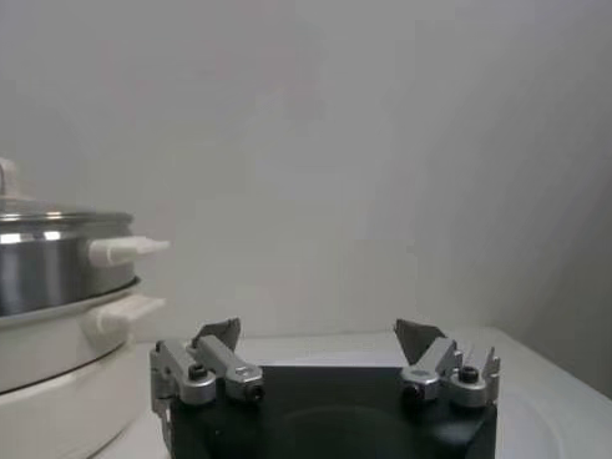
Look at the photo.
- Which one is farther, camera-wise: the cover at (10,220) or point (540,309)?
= point (540,309)
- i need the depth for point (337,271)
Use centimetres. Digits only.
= 70.8
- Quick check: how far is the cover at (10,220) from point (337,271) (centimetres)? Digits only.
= 49.7
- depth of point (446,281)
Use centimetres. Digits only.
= 71.1
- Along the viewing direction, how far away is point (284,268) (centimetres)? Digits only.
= 70.7
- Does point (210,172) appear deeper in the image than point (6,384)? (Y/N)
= Y
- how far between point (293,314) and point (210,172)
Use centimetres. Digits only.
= 28.5
